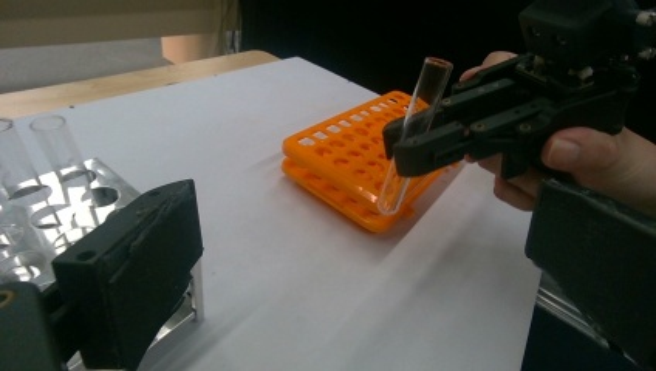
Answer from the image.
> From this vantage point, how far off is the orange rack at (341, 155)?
12.6 in
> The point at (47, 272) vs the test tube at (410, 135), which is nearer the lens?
the point at (47, 272)
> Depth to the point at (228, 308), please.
9.1 in
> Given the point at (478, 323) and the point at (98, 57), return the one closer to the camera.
the point at (478, 323)
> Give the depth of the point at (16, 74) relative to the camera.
65.4 in
